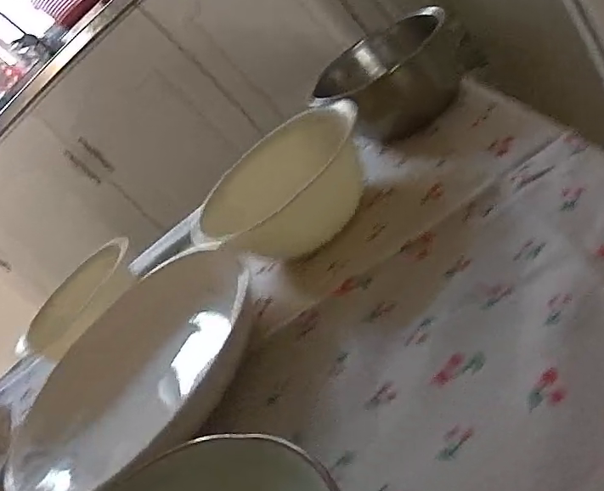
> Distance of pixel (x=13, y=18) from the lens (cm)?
185.6
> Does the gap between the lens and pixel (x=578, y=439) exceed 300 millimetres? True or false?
False
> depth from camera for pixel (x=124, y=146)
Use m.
1.541
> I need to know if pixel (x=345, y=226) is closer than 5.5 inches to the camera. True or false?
False
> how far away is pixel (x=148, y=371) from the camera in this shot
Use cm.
34.4
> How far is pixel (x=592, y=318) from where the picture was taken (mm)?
183
